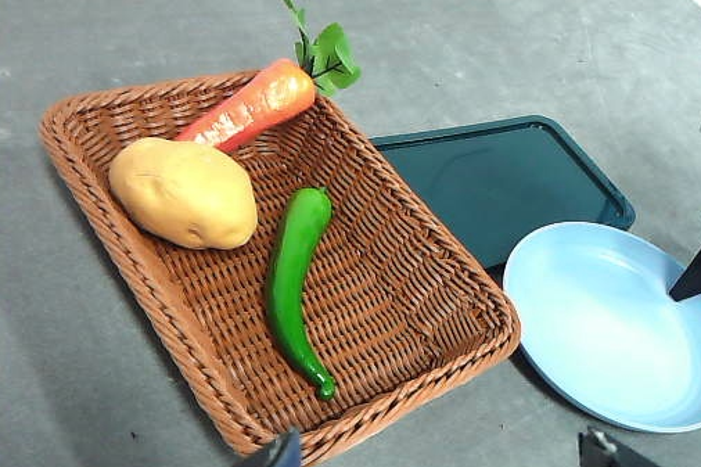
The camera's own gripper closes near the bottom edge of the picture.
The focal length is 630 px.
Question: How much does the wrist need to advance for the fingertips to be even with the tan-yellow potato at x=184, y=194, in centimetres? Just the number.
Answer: 26.3

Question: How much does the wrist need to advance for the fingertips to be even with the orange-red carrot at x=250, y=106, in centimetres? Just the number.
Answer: 35.4

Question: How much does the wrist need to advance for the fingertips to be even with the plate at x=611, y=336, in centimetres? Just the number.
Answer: 35.4

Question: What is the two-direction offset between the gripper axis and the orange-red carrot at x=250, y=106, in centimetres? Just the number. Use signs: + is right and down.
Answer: [-13.5, -5.9]

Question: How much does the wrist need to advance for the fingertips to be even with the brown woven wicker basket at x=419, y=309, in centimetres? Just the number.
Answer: 29.7

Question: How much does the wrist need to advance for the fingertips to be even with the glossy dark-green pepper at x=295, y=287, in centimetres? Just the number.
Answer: 26.9

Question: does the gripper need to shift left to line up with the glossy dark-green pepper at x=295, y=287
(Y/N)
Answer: Y.

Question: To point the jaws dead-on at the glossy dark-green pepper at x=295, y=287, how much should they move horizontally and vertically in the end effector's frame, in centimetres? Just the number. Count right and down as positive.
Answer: [-9.4, 4.8]

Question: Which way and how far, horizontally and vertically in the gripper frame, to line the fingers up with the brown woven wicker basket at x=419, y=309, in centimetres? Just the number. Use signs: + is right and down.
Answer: [-1.6, 7.3]

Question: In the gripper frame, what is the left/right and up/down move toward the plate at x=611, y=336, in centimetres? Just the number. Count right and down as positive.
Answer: [13.6, 11.5]

